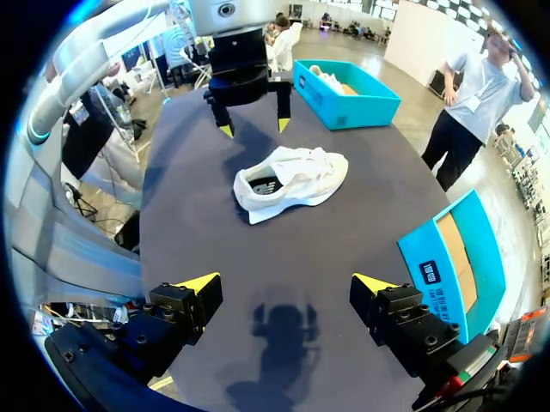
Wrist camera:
- The surface at x=252, y=232 vs the shoe at pixel x=292, y=179: how much deeper into the scene is the first (inches)?
= 2.5
- The surface at x=241, y=262 nearer to the lens than the surface at x=303, y=62?
= Yes
- Is the camera closer to the surface at x=392, y=100 than to the surface at x=377, y=271?
= No
- How far from the camera would you say the surface at x=233, y=107 is (inches)?
= 24.0
- distance from camera to the surface at x=283, y=275 (inches)?
= 14.1
